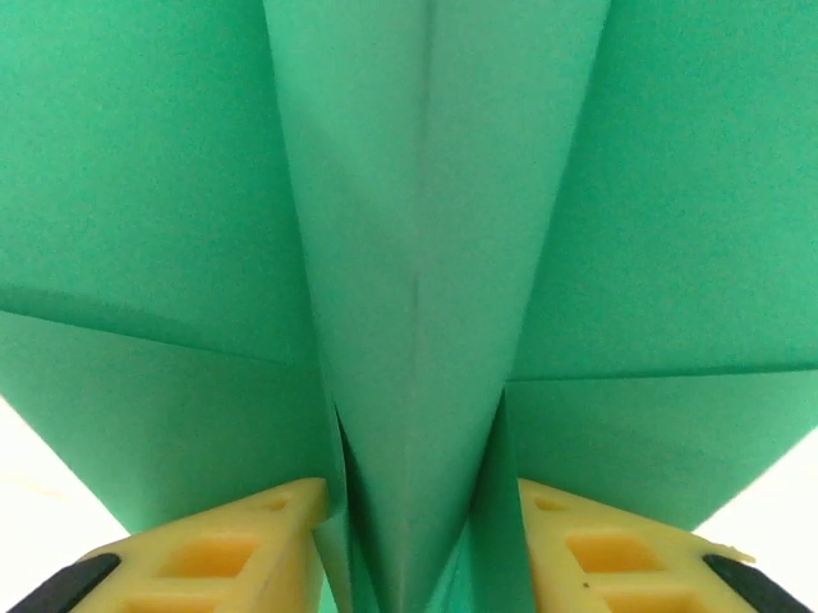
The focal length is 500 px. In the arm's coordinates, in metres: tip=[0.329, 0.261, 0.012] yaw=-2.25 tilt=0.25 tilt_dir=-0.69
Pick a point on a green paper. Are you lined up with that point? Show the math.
Green paper: pixel (174, 433)
Spot straight below the gripper: (412, 501)
Error right in the picture ≈ -0.039 m
Error up in the picture ≈ 0.018 m
Picture right, in the arm's axes = (cos(yaw), sin(yaw)) = (cos(-2.25), sin(-2.25)) = (-0.628, -0.778)
Picture up, in the arm's axes = (-sin(yaw), cos(yaw)) = (0.778, -0.628)
Move = error right × picture right + error up × picture up = -0.039 × (-0.628, -0.778) + 0.018 × (0.778, -0.628) = (0.038, 0.019) m
Goal = tip + move = (0.329, 0.261) + (0.038, 0.019) = (0.367, 0.280) m
Distance to move = √(0.038² + 0.019²) = 0.042 m
Lined up (within 0.02 m)? 0.042 ≥ 0.02, so no
